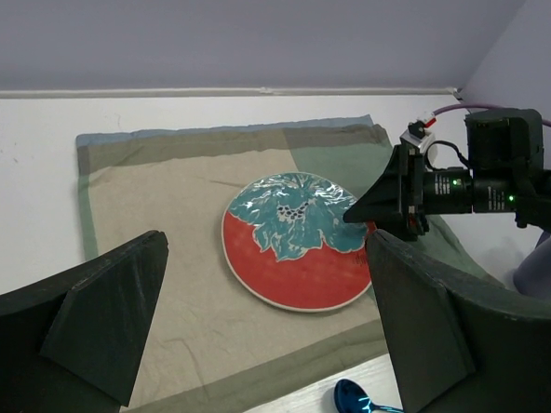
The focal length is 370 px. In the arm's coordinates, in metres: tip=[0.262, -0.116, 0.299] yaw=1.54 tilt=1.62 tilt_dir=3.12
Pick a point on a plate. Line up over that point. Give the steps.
Plate: at (297, 246)
Spot straight below the gripper: (213, 399)
Offset right in the picture ≈ 0.091 m
Offset up in the picture ≈ 0.191 m
Picture right, in the arm's axes = (cos(yaw), sin(yaw)) = (cos(1.54), sin(1.54)) = (0.031, 1.000)
Picture up, in the arm's axes = (-sin(yaw), cos(yaw)) = (-1.000, 0.031)
Move = offset right · picture right + offset up · picture up = 0.091 · (0.031, 1.000) + 0.191 · (-1.000, 0.031) = (-0.188, 0.097) m
Target = tip + move = (0.262, -0.116) + (-0.188, 0.097) = (0.074, -0.019) m
Distance to move = √((-0.188)² + 0.097²) = 0.212 m
Lined up already (within 0.02 m)? 0.212 ≥ 0.02, so no
